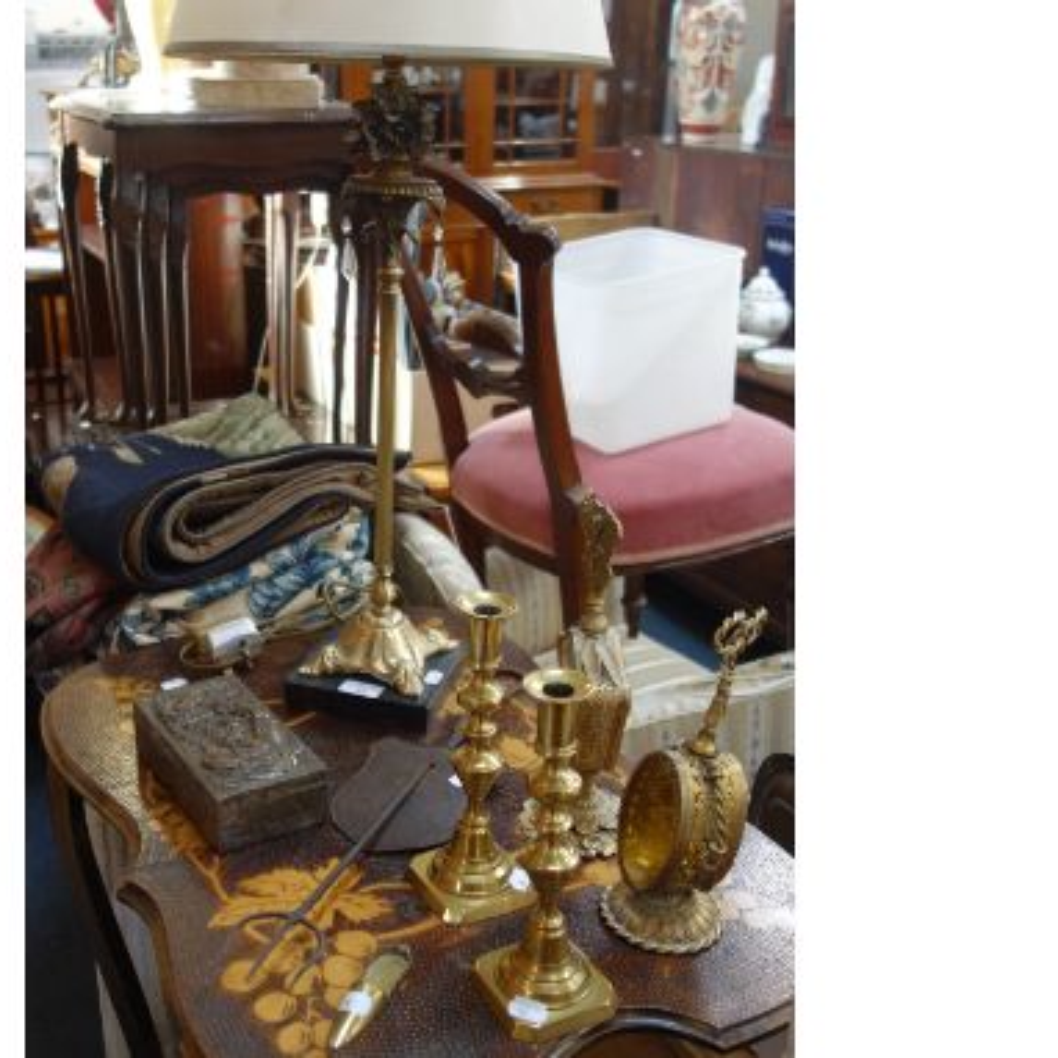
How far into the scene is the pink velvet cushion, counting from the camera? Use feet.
7.1 feet
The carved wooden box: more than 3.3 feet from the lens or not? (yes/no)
Yes
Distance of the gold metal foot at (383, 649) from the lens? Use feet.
5.2 feet
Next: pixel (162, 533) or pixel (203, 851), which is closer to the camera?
Pixel (203, 851)
